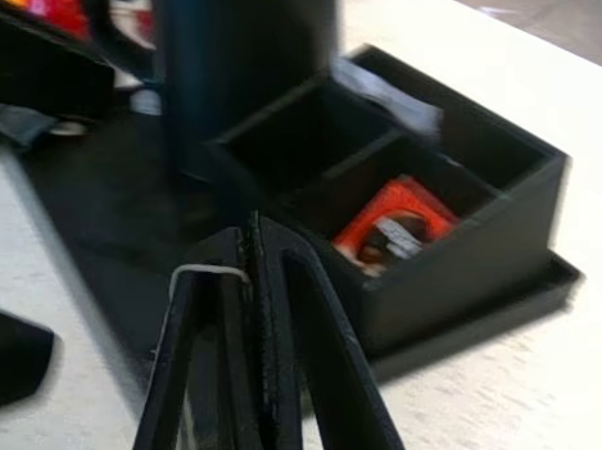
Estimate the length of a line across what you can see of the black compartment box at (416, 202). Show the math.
Physical size ≈ 18.0 cm
Edge pixels: (303, 85), (512, 301)
Apparent size = √((512 − 303)² + (301 − 85)²) = 301 px
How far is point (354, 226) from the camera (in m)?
0.46
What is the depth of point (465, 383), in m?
0.42
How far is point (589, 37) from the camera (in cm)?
216.2
